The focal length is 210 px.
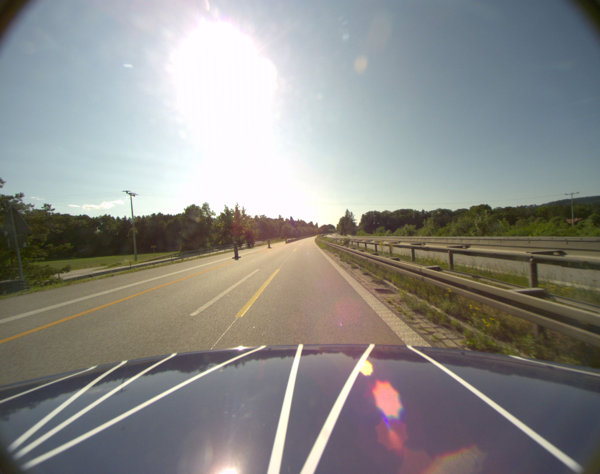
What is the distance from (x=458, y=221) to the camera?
25.5 metres

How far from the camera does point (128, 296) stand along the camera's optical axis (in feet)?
20.8

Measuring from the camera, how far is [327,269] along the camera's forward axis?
10.5m

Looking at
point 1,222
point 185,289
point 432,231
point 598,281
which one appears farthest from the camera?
point 432,231

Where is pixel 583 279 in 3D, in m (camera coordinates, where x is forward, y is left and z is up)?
(3.12, -4.18, -0.59)

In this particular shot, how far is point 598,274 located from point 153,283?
37.0 feet

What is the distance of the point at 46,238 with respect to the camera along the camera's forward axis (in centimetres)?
1038

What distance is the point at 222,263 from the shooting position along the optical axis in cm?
1397

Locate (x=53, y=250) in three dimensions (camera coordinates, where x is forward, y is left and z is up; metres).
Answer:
(9.33, 10.97, -0.48)

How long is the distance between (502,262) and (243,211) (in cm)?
3779

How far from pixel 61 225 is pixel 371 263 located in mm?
13709

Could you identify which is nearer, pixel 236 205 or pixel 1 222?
pixel 1 222

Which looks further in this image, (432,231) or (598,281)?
(432,231)

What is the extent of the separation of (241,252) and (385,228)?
41.7m

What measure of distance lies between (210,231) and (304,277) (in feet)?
198

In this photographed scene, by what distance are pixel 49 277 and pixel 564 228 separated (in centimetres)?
3177

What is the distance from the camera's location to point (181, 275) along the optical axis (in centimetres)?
980

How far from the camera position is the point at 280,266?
11745 millimetres

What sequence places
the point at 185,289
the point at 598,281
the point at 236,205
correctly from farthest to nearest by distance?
the point at 236,205 > the point at 185,289 > the point at 598,281

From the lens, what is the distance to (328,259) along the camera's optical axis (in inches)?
572

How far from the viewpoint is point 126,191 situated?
4028 centimetres

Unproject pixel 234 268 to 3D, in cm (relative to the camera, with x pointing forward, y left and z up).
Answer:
(1145, 363, -159)

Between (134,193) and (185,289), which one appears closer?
(185,289)
